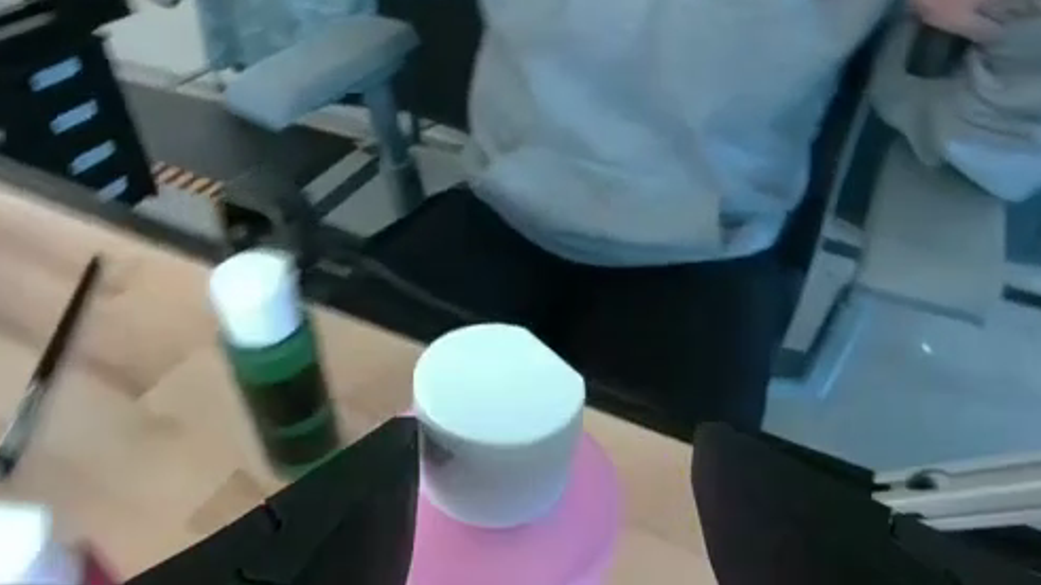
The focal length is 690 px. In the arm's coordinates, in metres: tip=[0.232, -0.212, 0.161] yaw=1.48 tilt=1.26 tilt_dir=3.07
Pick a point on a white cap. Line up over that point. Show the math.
White cap: at (499, 399)
Going straight down, the gripper lands at: (565, 464)
Error right in the image ≈ -0.010 m
Error up in the image ≈ 0.008 m
Image right, in the arm's axes = (cos(yaw), sin(yaw)) = (cos(1.48), sin(1.48)) = (0.091, 0.996)
Image up, in the arm's axes = (-sin(yaw), cos(yaw)) = (-0.996, 0.091)
Move = error right · image right + error up · image up = -0.010 · (0.091, 0.996) + 0.008 · (-0.996, 0.091) = (-0.009, -0.009) m
New position = tip + move = (0.232, -0.212) + (-0.009, -0.009) = (0.223, -0.221) m
Distance to move = √((-0.009)² + (-0.009)²) = 0.013 m
Lined up before the move (within 0.02 m)? 0.013 < 0.02, so yes
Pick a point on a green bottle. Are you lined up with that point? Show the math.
Green bottle: at (278, 361)
Going straight down, the gripper lands at: (565, 464)
Error right in the image ≈ -0.094 m
Error up in the image ≈ 0.113 m
Image right, in the arm's axes = (cos(yaw), sin(yaw)) = (cos(1.48), sin(1.48)) = (0.091, 0.996)
Image up, in the arm's axes = (-sin(yaw), cos(yaw)) = (-0.996, 0.091)
Move = error right · image right + error up · image up = -0.094 · (0.091, 0.996) + 0.113 · (-0.996, 0.091) = (-0.121, -0.083) m
New position = tip + move = (0.232, -0.212) + (-0.121, -0.083) = (0.111, -0.295) m
Distance to move = √((-0.121)² + (-0.083)²) = 0.147 m
Lined up (within 0.02 m)? 0.147 ≥ 0.02, so no
